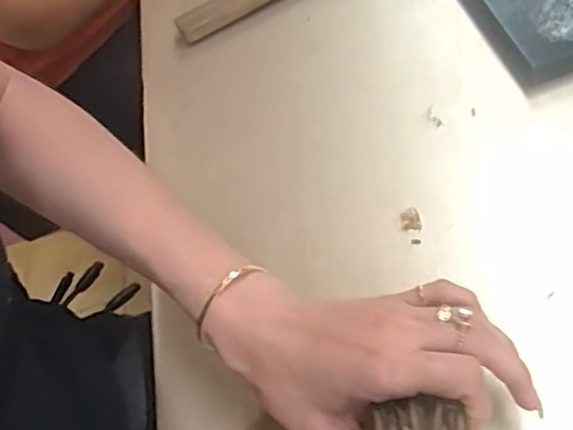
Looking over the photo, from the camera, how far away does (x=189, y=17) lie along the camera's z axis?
0.505 meters

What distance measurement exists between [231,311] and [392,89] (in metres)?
0.214

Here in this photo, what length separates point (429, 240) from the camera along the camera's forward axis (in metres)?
0.374

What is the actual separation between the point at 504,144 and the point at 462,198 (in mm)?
53

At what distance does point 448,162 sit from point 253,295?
0.533ft

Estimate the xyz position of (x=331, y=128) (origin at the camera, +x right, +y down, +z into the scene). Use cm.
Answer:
(3.4, -6.3, 43.9)

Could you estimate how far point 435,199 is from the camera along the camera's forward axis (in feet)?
1.266

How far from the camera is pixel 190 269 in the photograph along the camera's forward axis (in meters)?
0.334

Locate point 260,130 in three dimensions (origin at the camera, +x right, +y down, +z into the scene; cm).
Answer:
(-1.6, -6.3, 45.6)

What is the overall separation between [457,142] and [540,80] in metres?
0.079

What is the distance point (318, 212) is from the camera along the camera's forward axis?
16.00 inches

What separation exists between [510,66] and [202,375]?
0.295 meters

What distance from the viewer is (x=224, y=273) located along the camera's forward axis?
13.20 inches

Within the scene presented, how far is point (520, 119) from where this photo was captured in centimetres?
39.7

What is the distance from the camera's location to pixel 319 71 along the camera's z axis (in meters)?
0.469

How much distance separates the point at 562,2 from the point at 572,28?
27 mm

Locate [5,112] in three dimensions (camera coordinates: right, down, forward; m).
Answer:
(-0.145, -0.056, 0.370)

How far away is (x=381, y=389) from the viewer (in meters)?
0.267
